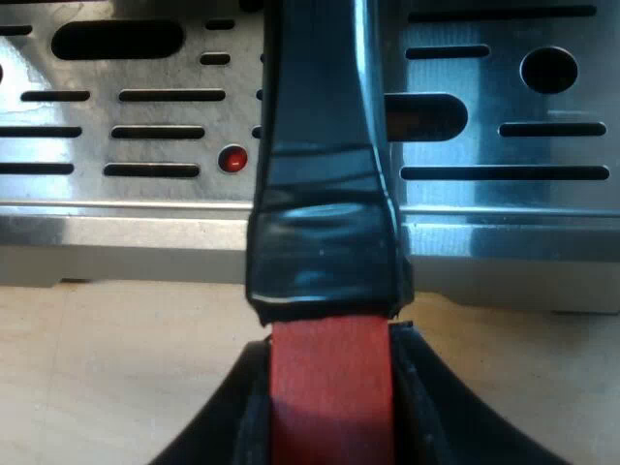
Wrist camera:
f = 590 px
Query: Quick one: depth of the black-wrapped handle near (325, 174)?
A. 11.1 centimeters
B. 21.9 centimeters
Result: A
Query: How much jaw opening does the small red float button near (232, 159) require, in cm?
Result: 1.1 centimeters
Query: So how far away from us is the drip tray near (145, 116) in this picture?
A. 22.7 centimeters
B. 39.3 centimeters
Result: A
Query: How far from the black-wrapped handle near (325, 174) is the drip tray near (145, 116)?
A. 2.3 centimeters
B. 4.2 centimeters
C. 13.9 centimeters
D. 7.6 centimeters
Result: C
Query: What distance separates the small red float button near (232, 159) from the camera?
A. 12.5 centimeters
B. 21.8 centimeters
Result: B
